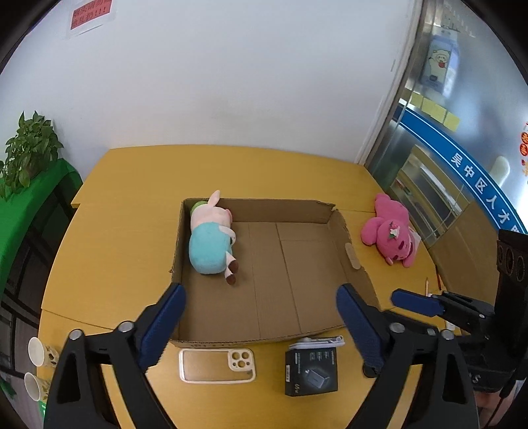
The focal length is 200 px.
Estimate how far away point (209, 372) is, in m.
0.296
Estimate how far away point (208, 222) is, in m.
0.413
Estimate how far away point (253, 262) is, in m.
0.475
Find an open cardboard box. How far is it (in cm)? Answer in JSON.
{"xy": [353, 254], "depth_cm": 46.0}
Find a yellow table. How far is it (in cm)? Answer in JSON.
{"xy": [132, 198], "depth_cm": 54.3}
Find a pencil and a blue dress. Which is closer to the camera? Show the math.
Pencil: pixel (427, 286), depth ≈ 50.9 cm
Blue dress: pixel (211, 241), depth ≈ 38.6 cm
Compare the depths: 38.6 < 50.9
Closer to the camera: blue dress
